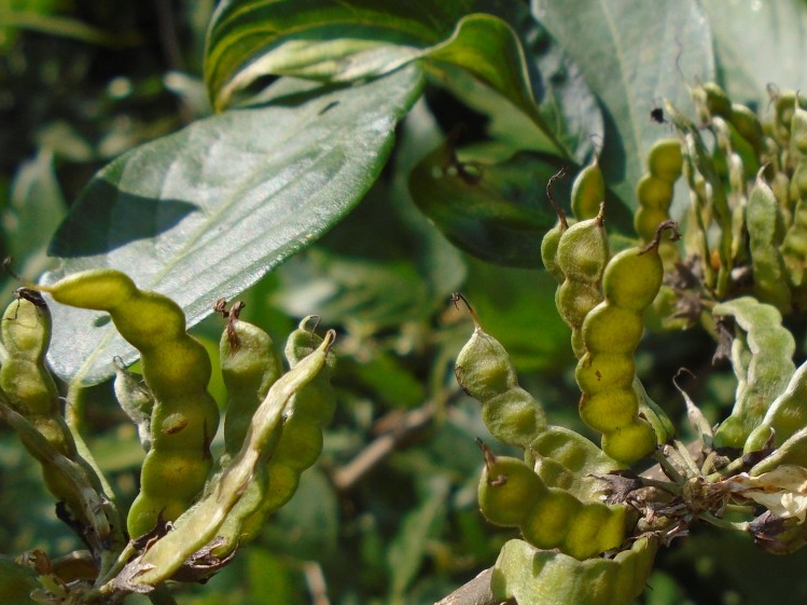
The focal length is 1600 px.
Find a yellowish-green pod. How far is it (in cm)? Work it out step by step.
Position in the image: (166, 383)
Edges: (120, 272), (189, 505)
Size in the image = sqrt((189 - 120)^2 + (505 - 272)^2) = 243 px
Real size: about 3.5 cm
Depth = focal length * real size / size in the image = 1600 * 3.5 / 243 = 23.0 cm
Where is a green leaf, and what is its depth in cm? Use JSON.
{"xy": [379, 19], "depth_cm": 30.1}
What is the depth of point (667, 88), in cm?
30.4
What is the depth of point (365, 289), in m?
0.440
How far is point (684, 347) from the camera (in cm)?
44.5
